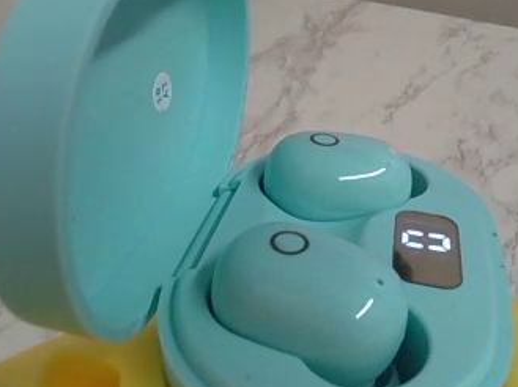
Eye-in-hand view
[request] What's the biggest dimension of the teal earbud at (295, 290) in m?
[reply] close to 0.021 m
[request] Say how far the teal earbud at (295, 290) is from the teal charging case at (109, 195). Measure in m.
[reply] Somewhere around 0.025 m.
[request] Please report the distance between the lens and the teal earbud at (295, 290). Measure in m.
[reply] It's 0.061 m away.
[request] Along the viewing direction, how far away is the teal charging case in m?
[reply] 0.070 m.
